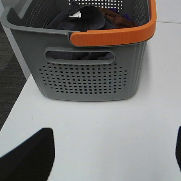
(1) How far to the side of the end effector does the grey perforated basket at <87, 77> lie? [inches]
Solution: The sideways correction needed to align the end effector with the grey perforated basket at <87, 77> is 1.9in left.
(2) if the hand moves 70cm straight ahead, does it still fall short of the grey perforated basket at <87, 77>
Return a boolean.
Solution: false
